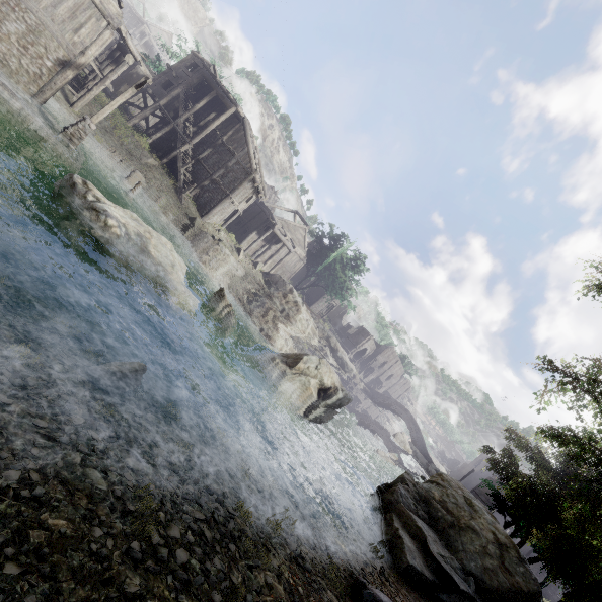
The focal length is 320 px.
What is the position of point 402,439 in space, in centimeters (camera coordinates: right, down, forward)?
(1386, 1886, 4425)

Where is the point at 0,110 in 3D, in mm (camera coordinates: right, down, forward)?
(-12500, -7904, 13484)

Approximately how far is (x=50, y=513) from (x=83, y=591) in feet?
2.93

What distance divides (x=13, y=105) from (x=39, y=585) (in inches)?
709

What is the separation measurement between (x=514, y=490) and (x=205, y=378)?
81.2 feet

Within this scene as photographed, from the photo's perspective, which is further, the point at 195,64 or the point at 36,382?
the point at 195,64

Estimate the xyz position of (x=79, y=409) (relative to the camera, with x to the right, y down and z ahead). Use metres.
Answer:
(-3.66, 1.79, 5.34)

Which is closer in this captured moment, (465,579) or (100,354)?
(100,354)

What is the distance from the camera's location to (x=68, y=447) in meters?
4.46

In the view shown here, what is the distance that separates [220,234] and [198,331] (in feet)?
63.5

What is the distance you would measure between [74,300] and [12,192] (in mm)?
4827

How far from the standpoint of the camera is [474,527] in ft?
47.2

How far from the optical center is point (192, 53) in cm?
2977

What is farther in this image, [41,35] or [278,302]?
[278,302]

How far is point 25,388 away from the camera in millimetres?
4821

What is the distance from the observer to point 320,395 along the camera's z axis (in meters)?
19.6

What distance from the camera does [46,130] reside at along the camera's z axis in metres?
14.6

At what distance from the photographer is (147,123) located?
109 ft

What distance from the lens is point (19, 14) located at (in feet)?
46.3

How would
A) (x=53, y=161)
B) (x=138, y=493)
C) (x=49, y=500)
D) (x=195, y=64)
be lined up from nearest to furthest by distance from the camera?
1. (x=49, y=500)
2. (x=138, y=493)
3. (x=53, y=161)
4. (x=195, y=64)

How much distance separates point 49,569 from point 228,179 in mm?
31560

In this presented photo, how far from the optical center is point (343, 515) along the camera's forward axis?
1126 centimetres

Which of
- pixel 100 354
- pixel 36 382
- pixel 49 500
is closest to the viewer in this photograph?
pixel 49 500
